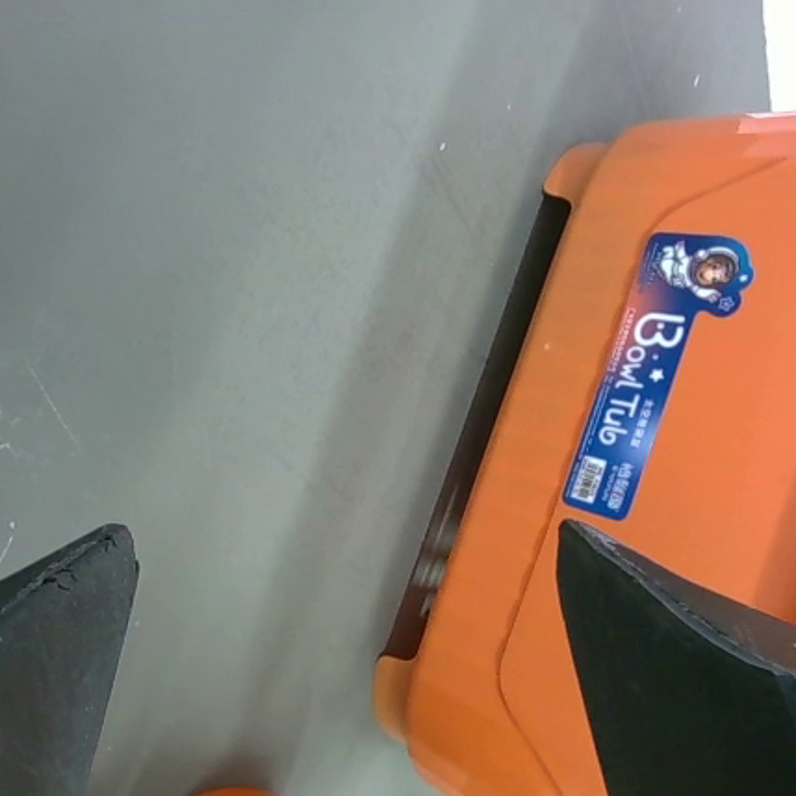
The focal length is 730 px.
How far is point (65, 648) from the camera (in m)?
0.113
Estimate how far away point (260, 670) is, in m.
0.284
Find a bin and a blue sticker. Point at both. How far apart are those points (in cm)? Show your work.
Bin: at (737, 446), depth ≈ 26.2 cm
Blue sticker: at (663, 372), depth ≈ 28.5 cm
Difference across the image ≈ 3.4 cm
Depth difference = 28.5 - 26.2 = 2.3 cm
Distance = √(difference across the image² + depth difference²) = √(3.4² + 2.3²) = 4.1 cm
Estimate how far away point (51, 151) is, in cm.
17.2
